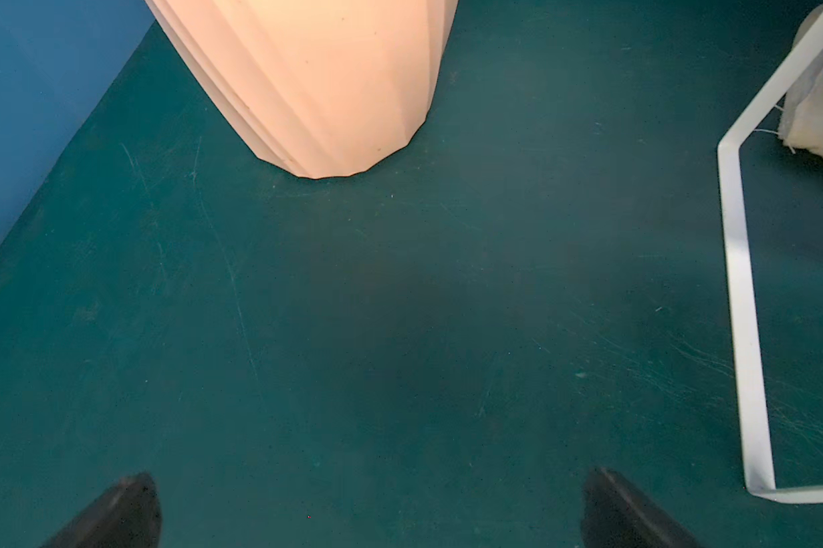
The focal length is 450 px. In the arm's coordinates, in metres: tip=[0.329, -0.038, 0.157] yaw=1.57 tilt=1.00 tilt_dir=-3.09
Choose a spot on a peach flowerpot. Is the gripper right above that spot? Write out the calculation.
Peach flowerpot: at (289, 0)
Where the gripper would land: (392, 483)
Error right in the image: about -0.031 m
Error up in the image: about 0.152 m
Image right, in the arm's axes = (cos(yaw), sin(yaw)) = (cos(1.57), sin(1.57)) = (0.001, 1.000)
Image up, in the arm's axes = (-sin(yaw), cos(yaw)) = (-1.000, 0.001)
Move = error right * image right + error up * image up = -0.031 * (0.001, 1.000) + 0.152 * (-1.000, 0.001) = (-0.152, -0.031) m
New position = tip + move = (0.329, -0.038) + (-0.152, -0.031) = (0.177, -0.069) m
Length of the move = sqrt((-0.152)^2 + (-0.031)^2) = 0.155 m
Lined up (within 0.02 m)? 0.155 >= 0.02, so no
